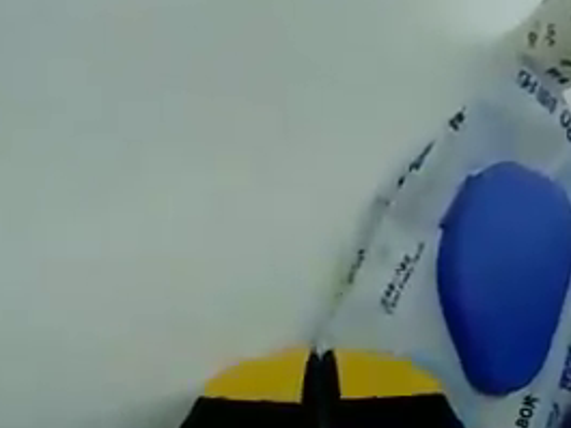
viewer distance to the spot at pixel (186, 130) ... 147 millimetres.
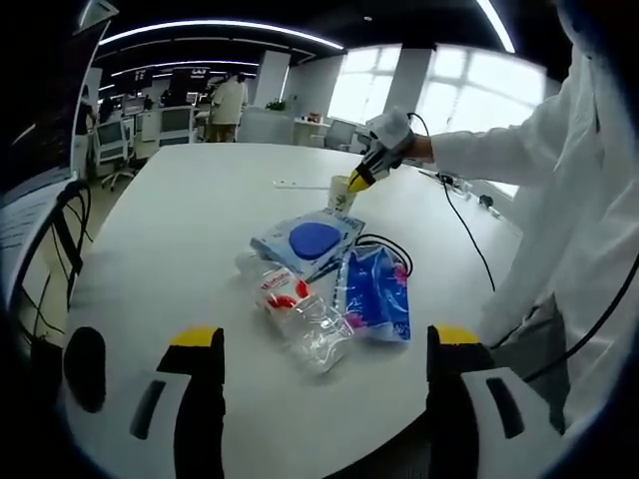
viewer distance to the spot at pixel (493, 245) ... 646 millimetres.
